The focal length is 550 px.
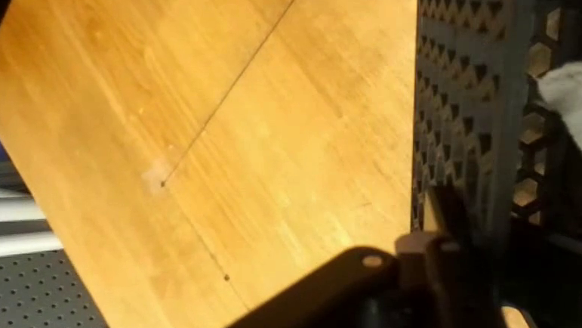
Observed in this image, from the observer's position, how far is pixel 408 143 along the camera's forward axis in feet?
0.998

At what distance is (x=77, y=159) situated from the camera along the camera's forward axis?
49.6 centimetres

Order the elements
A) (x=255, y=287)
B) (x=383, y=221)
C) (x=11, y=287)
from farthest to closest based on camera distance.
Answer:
1. (x=11, y=287)
2. (x=255, y=287)
3. (x=383, y=221)

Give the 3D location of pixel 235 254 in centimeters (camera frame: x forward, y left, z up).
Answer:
(40.0, 3.8, -6.3)

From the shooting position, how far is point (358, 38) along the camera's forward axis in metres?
0.313

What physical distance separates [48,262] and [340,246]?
93.5 centimetres

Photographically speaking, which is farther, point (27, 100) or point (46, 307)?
point (46, 307)

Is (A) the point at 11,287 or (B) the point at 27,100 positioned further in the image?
(A) the point at 11,287

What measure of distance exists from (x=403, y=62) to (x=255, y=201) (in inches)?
5.65

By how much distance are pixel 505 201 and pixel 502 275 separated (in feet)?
0.073

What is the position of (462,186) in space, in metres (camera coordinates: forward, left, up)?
(0.150, -0.048, -0.006)

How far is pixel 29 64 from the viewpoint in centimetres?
51.6

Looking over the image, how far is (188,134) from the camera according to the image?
41.0 cm

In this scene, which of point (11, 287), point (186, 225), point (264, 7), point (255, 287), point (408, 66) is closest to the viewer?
point (408, 66)

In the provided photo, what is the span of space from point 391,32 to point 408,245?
195 mm

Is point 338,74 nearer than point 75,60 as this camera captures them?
Yes

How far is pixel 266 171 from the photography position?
0.371 meters

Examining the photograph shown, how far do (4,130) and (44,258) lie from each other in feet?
2.106

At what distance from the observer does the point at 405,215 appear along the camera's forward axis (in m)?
0.313

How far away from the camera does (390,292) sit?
0.391ft

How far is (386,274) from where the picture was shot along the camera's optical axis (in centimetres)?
11.9

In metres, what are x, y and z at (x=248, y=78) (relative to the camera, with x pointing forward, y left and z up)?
(0.367, 0.027, 0.056)

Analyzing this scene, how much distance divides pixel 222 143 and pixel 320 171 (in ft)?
0.269
